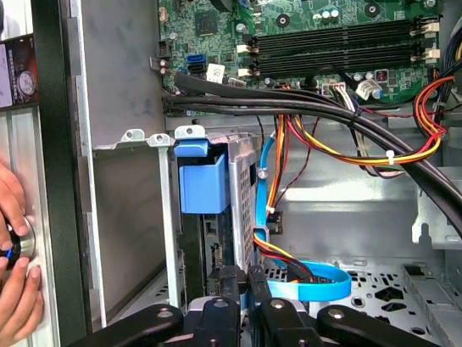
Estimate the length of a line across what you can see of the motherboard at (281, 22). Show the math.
Physical size ≈ 24.0 cm
Edge pixels: (160, 22), (437, 22)
Apparent size = 437 − 160 = 277 px
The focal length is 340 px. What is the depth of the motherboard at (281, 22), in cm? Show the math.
Distance from the camera = focal length × physical size / apparent size = 340 × 24.0 / 277 = 29.5 cm
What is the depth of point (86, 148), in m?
0.186
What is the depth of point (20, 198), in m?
0.403
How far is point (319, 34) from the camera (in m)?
0.290
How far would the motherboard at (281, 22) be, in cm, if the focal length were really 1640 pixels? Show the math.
Distance from the camera = focal length × physical size / apparent size = 1640 × 24.0 / 277 = 142.1 cm
